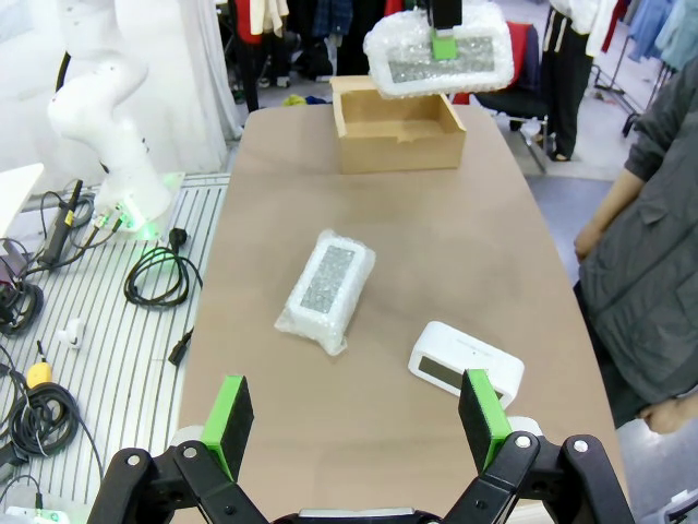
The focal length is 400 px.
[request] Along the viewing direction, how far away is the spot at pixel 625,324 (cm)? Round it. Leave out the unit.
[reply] 58
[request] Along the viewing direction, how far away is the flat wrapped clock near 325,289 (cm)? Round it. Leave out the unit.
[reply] 53
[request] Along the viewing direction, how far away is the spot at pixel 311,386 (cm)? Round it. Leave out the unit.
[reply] 50
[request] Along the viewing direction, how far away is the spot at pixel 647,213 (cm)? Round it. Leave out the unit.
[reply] 53
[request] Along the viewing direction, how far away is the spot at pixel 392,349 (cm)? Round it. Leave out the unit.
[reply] 53
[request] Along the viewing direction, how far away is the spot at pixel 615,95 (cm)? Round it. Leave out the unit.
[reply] 299
